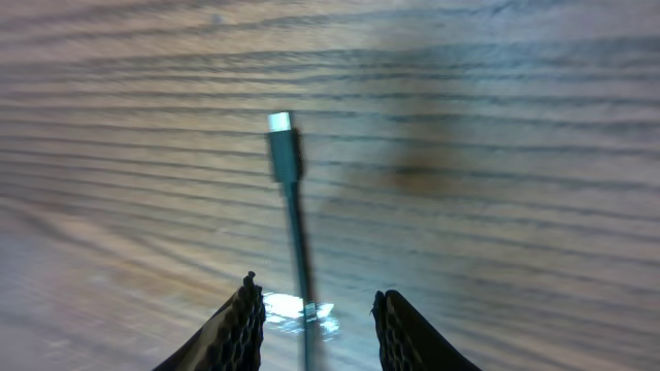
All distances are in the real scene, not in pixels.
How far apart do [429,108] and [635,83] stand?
0.206 feet

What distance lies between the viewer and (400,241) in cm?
13.4

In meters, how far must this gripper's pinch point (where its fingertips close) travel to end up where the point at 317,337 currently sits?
0.068

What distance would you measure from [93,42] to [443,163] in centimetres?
15.7

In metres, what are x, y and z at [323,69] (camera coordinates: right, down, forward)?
(-0.001, -0.043, 0.126)

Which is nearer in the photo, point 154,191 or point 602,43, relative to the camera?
point 602,43

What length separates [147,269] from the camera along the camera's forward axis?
0.547ft

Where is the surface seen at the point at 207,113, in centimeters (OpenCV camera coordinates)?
(-5.0, -2.9, 14.0)

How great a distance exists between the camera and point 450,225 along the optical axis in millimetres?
128

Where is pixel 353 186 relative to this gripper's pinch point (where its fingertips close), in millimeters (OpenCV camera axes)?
(11, -34, 38)

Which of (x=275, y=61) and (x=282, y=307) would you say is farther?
(x=282, y=307)

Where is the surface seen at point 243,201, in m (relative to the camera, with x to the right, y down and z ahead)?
(-0.036, 0.008, 0.146)

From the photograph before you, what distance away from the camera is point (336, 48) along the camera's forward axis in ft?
0.404

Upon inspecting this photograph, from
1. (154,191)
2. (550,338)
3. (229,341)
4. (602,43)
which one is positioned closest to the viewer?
(229,341)

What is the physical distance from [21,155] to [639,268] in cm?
27.5

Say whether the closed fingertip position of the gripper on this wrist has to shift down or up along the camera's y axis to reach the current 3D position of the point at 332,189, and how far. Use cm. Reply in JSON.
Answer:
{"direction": "up", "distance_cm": 3.3}

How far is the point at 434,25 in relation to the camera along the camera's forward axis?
0.114 metres

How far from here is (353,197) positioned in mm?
134

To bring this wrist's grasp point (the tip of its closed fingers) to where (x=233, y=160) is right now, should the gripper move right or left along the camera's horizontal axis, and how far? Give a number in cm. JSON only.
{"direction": "left", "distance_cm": 4.0}

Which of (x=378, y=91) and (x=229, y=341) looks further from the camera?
(x=378, y=91)

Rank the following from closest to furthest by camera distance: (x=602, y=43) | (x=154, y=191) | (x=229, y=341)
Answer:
(x=229, y=341) → (x=602, y=43) → (x=154, y=191)

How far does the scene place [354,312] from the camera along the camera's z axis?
0.146 meters

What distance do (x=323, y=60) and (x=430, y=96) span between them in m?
0.042

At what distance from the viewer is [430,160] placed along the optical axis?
0.124 metres

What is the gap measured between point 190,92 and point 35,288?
154 millimetres

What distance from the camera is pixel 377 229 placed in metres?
0.135

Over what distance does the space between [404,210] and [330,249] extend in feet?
0.116
